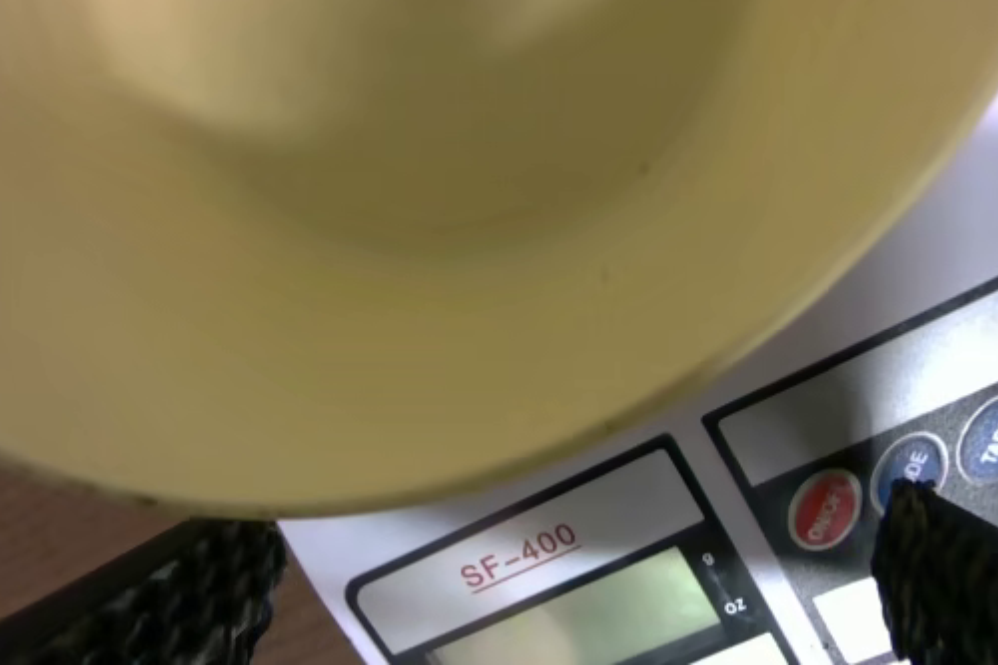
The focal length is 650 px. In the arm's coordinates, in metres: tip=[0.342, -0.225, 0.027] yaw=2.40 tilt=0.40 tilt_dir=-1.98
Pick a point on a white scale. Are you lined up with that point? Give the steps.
White scale: pixel (993, 366)
Going straight down, the gripper lands at: (584, 498)
Error right in the picture ≈ 0.063 m
Error up in the picture ≈ 0.025 m
Picture right, in the arm's axes = (cos(yaw), sin(yaw)) = (cos(2.40), sin(2.40)) = (-0.737, 0.675)
Picture up, in the arm's axes = (-sin(yaw), cos(yaw)) = (-0.675, -0.737)
Move = error right × picture right + error up × picture up = 0.063 × (-0.737, 0.675) + 0.025 × (-0.675, -0.737) = (-0.063, 0.024) m
Goal = tip + move = (0.342, -0.225) + (-0.063, 0.024) = (0.279, -0.201) m
Distance to move = √((-0.063)² + 0.024²) = 0.067 m
Lined up (within 0.02 m)? 0.067 ≥ 0.02, so no
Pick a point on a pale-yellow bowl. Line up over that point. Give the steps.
Pale-yellow bowl: pixel (388, 202)
Going straight down, the gripper lands at: (584, 498)
Error right in the picture ≈ -0.024 m
Error up in the picture ≈ 0.048 m
Picture right, in the arm's axes = (cos(yaw), sin(yaw)) = (cos(2.40), sin(2.40)) = (-0.737, 0.675)
Picture up, in the arm's axes = (-sin(yaw), cos(yaw)) = (-0.675, -0.737)
Move = error right × picture right + error up × picture up = -0.024 × (-0.737, 0.675) + 0.048 × (-0.675, -0.737) = (-0.015, -0.052) m
Goal = tip + move = (0.342, -0.225) + (-0.015, -0.052) = (0.327, -0.277) m
Distance to move = √((-0.015)² + (-0.052)²) = 0.054 m
Lined up before the move (within 0.02 m)? 0.054 ≥ 0.02, so no
